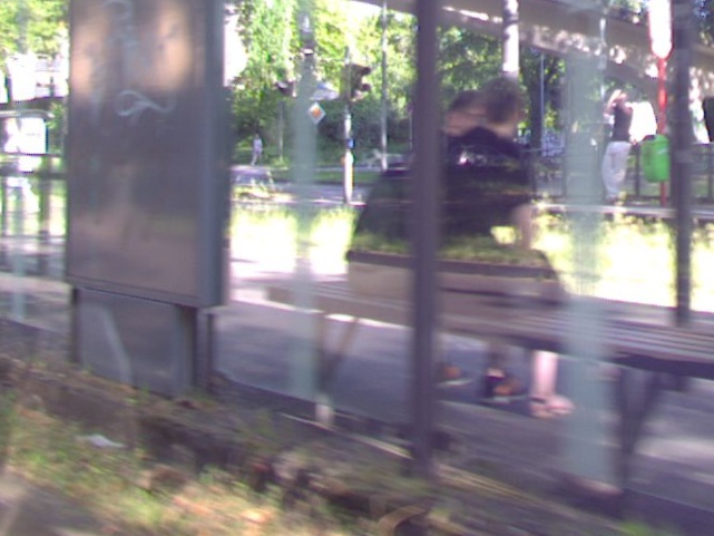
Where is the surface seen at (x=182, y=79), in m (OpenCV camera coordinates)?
(-0.72, -0.77, 4.80)

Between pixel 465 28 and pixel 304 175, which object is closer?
pixel 465 28

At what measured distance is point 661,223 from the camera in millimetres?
14388

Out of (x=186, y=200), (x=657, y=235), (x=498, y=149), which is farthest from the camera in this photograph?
(x=657, y=235)

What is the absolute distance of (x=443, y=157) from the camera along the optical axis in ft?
11.9

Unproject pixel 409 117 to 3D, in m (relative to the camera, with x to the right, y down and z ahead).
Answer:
(0.20, -0.56, 4.30)

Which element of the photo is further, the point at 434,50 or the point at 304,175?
the point at 304,175

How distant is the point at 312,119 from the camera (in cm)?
420

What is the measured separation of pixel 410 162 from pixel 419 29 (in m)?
0.88

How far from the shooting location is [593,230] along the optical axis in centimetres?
1498

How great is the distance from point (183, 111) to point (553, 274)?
661cm

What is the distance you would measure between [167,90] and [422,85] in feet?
4.99

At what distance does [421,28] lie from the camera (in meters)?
3.55

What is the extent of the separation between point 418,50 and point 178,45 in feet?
5.04

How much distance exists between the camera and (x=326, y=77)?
13.6 ft

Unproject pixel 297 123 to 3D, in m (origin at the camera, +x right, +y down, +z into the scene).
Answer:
(-0.21, -0.53, 4.23)

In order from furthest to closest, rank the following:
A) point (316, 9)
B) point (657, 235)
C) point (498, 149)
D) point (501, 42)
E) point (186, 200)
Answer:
point (657, 235) > point (186, 200) > point (316, 9) > point (498, 149) > point (501, 42)

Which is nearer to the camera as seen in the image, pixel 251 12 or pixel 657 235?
pixel 251 12

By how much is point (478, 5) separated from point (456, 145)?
3.35 feet

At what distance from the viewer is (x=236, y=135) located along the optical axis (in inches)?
188

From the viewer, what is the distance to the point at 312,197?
13.9 ft

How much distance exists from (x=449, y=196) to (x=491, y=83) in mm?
415

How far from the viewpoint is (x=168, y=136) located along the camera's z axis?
16.0 feet
